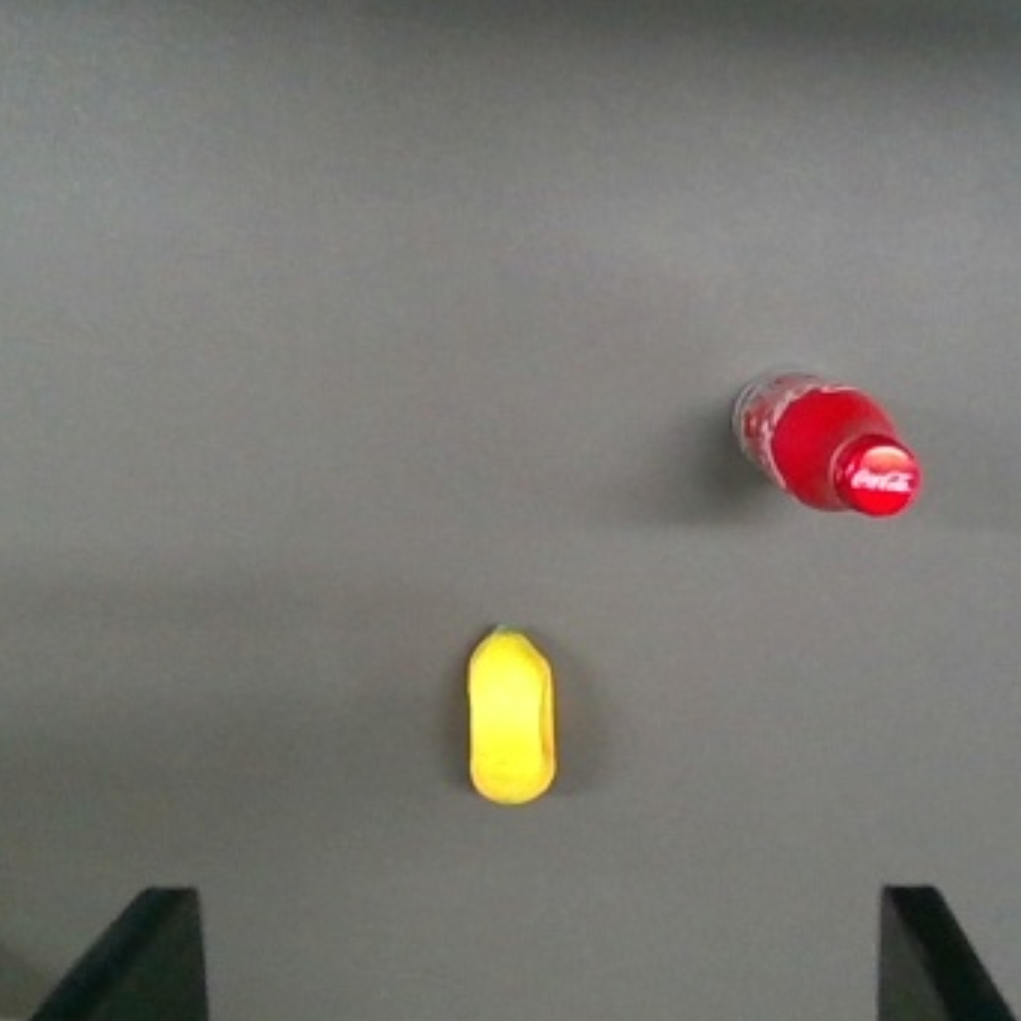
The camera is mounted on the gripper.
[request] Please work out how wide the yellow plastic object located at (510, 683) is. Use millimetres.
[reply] 41mm
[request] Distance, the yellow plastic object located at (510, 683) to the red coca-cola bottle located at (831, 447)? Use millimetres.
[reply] 208mm
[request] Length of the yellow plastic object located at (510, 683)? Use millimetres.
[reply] 84mm
